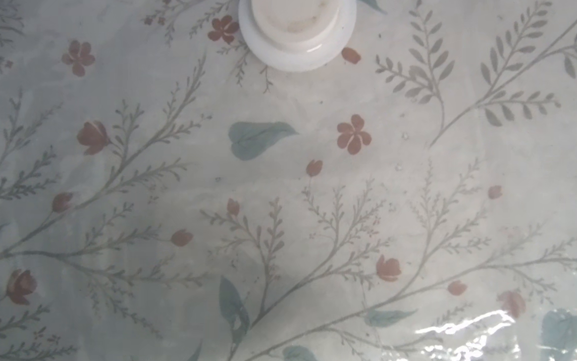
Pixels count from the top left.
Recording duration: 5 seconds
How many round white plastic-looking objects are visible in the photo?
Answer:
Only one.
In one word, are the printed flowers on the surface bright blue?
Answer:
Reddish
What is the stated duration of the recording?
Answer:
5 seconds.
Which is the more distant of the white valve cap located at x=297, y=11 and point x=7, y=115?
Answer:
My answer is point x=7, y=115.
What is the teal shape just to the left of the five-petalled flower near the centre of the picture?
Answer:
It is a printed leaf that forms part of the surface's botanical pattern.
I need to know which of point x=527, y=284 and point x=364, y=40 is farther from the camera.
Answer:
My answer is point x=364, y=40.
